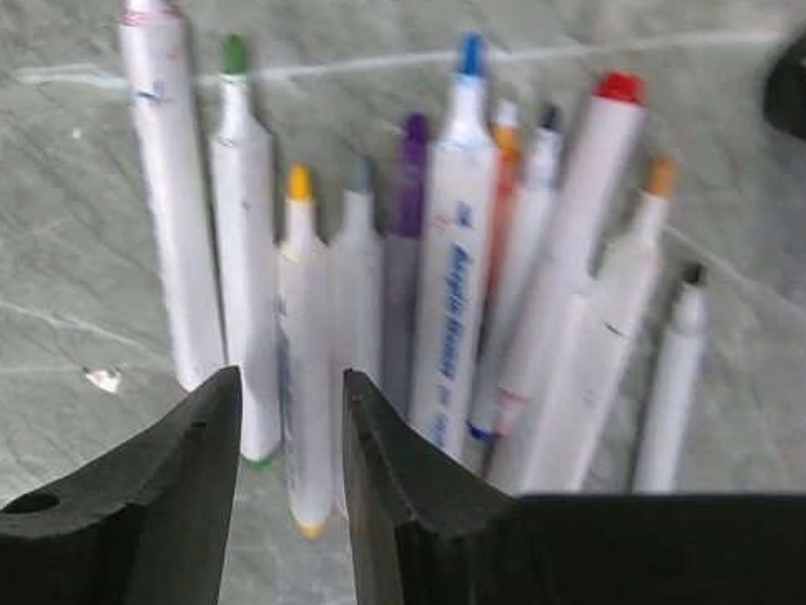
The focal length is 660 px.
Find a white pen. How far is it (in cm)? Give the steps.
Position in the image: (153, 29)
Endpoints: (141, 151), (199, 144)
Size in pixels = √((199 - 141)² + (151 - 144)²) = 58 px
True size ≈ 1.2 cm
Depth = focal length × true size / size in pixels = 660 × 1.2 / 58 = 13.7 cm
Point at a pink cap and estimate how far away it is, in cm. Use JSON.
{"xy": [622, 87], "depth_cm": 12.5}
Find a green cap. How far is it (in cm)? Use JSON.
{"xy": [235, 54], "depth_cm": 13.2}
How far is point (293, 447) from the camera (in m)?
0.180
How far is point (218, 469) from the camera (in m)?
0.112
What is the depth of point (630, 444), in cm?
18.3
